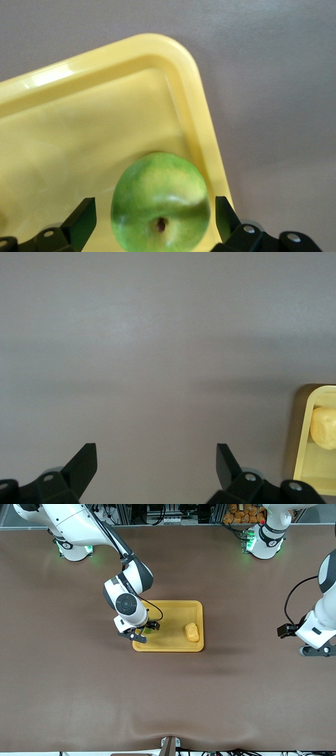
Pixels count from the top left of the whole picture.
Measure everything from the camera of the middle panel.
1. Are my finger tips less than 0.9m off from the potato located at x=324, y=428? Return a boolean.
true
